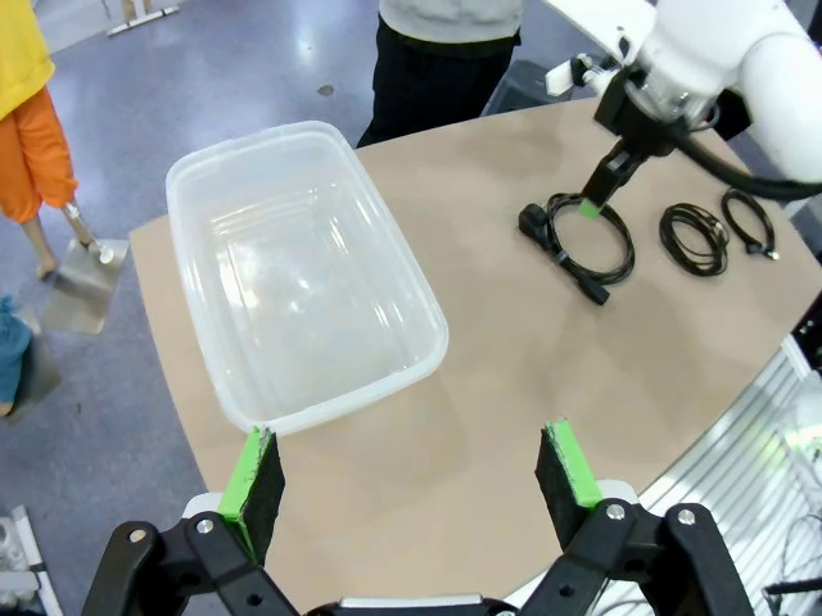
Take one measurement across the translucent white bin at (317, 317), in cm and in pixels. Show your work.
True size ≈ 21.3 cm
Edges: (190, 313), (401, 234)
Apparent size = √((401 − 190)² + (313 − 234)²) = 225 px
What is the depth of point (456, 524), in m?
0.446
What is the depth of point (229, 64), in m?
2.024
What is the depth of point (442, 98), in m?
0.940
